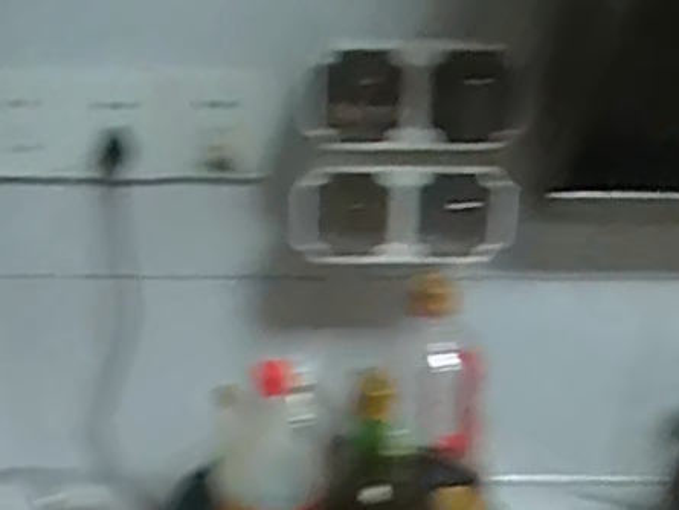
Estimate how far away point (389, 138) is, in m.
0.664
